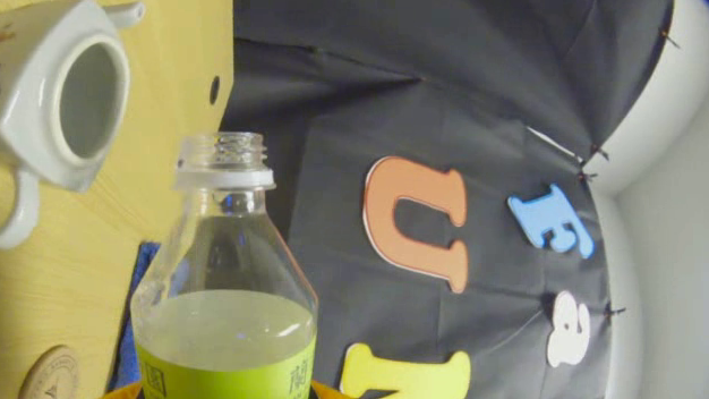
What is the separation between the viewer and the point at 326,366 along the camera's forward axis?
23.00 inches

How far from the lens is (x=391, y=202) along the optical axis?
815mm

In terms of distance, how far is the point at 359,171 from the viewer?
81.9 centimetres

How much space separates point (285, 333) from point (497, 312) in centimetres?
85.3

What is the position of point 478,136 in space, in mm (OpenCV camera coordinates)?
(402, -221, 1085)

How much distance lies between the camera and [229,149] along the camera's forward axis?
0.318 feet

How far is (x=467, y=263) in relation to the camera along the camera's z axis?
832 millimetres

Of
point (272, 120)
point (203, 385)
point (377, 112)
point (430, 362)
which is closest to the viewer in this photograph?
point (203, 385)

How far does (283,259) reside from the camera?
0.340 ft

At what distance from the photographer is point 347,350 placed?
0.61 meters

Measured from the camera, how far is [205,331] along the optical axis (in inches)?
3.18

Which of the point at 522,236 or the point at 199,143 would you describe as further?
the point at 522,236

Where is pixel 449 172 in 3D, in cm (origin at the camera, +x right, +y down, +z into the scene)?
(25.7, -8.1, 94.9)

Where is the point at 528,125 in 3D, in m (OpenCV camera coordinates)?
(0.669, -0.310, 1.218)

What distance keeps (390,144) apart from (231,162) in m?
0.83

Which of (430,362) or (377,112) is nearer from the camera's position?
(430,362)

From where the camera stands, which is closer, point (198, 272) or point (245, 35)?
point (198, 272)

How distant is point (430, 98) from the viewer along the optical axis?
1.07 m

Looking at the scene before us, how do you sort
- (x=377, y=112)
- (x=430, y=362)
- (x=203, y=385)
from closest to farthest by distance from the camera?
(x=203, y=385), (x=430, y=362), (x=377, y=112)

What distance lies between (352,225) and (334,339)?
0.859 ft

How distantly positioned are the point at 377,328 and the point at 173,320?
0.64 m

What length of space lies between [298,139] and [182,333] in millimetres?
744

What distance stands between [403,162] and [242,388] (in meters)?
0.84
